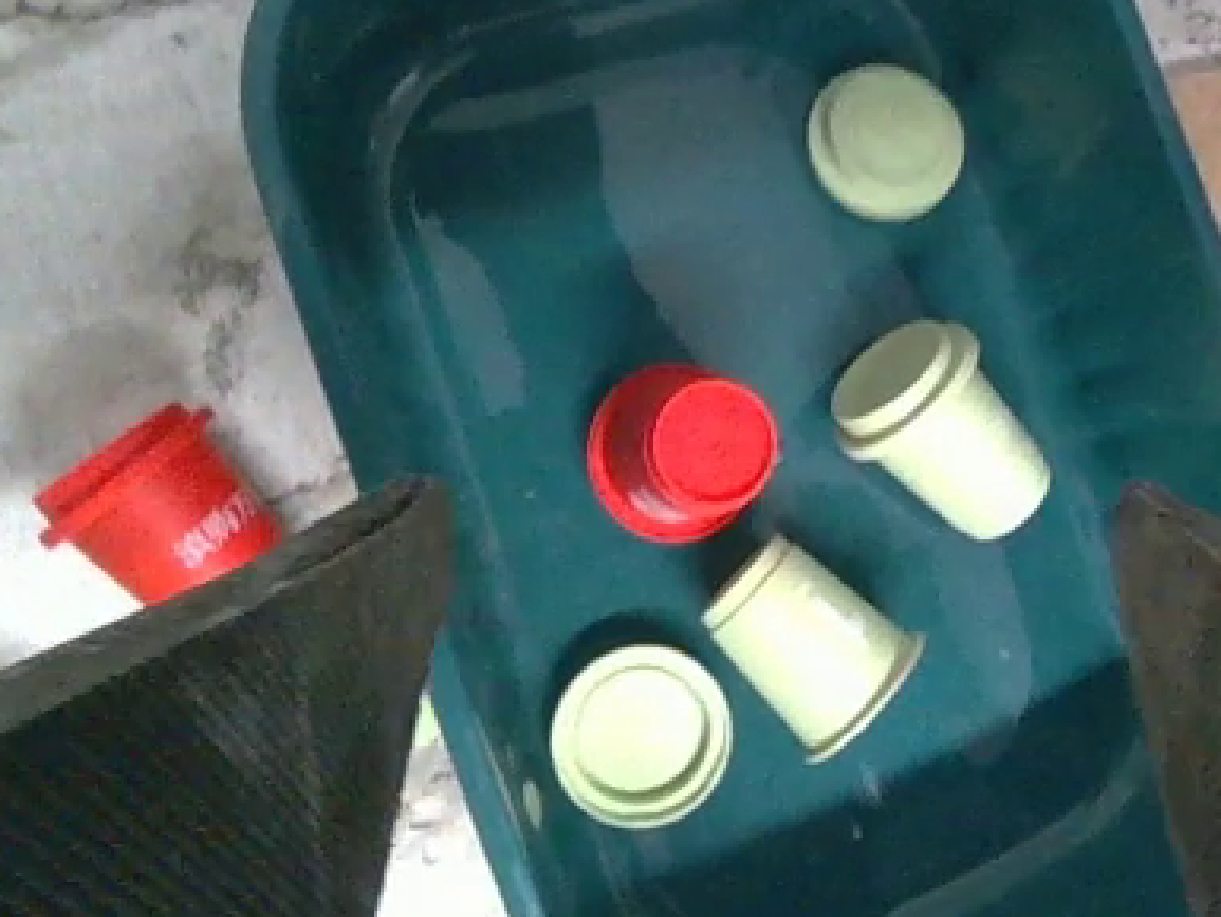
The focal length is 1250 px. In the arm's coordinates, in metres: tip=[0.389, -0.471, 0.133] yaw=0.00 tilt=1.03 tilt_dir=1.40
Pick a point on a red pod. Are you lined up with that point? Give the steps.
Red pod: at (150, 509)
Where the gripper would land if it went straight down: (609, 509)
Error right in the image ≈ -0.083 m
Error up in the image ≈ -0.001 m
Image right, in the arm's axes = (cos(yaw), sin(yaw)) = (cos(0.00), sin(0.00)) = (1.000, 0.000)
Image up, in the arm's axes = (-sin(yaw), cos(yaw)) = (0.000, 1.000)
Move = error right × image right + error up × image up = -0.083 × (1.000, 0.000) + (-0.001) × (0.000, 1.000) = (-0.083, -0.001) m
New position = tip + move = (0.389, -0.471) + (-0.083, -0.001) = (0.306, -0.472) m
Length of the move = √((-0.083)² + (-0.001)²) = 0.083 m
Lined up (within 0.02 m)? 0.083 ≥ 0.02, so no
